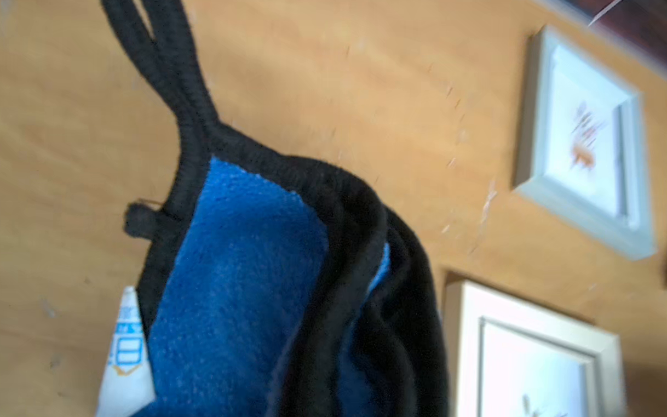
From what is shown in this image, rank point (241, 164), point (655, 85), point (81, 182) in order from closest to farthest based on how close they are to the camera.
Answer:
point (241, 164) → point (81, 182) → point (655, 85)

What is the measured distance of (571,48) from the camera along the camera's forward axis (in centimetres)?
39.7

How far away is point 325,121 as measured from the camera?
0.897 ft

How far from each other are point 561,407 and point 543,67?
0.299 metres

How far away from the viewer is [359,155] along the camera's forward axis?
27.3 cm

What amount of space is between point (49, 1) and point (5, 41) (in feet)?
0.120

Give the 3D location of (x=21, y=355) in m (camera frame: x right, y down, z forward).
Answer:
(-0.144, 0.063, 0.172)

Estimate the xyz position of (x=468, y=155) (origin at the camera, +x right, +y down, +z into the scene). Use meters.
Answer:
(0.117, -0.042, 0.314)

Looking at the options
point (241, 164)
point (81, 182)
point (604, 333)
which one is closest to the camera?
point (241, 164)

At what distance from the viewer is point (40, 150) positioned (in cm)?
20.3

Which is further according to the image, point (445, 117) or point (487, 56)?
point (487, 56)

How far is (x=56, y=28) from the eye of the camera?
0.746 feet

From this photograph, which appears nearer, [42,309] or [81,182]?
[42,309]

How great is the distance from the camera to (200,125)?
10.4 centimetres

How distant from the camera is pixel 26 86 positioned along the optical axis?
0.211 meters

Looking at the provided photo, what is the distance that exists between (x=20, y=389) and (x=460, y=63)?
0.382m

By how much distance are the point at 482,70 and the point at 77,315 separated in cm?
36.8

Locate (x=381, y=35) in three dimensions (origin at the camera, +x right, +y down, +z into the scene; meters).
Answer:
(0.043, -0.143, 0.325)

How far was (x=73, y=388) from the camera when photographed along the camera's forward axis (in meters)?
0.175

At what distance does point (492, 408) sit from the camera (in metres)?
0.241

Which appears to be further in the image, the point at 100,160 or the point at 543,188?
the point at 543,188

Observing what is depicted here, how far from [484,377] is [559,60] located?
13.01 inches

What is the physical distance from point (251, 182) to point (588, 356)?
0.304 meters
